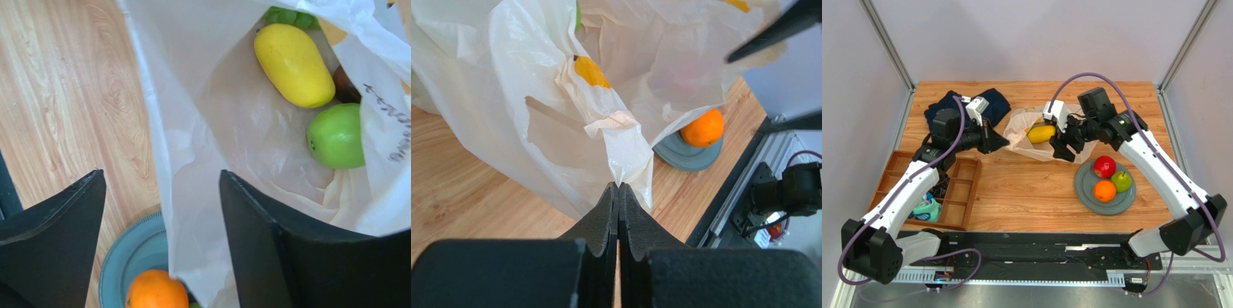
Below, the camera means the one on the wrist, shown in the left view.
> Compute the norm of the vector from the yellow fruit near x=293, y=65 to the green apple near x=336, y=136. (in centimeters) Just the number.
9.5
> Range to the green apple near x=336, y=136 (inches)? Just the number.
13.0
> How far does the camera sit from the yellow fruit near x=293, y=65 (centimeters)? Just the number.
33.7
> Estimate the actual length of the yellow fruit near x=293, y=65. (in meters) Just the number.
0.113
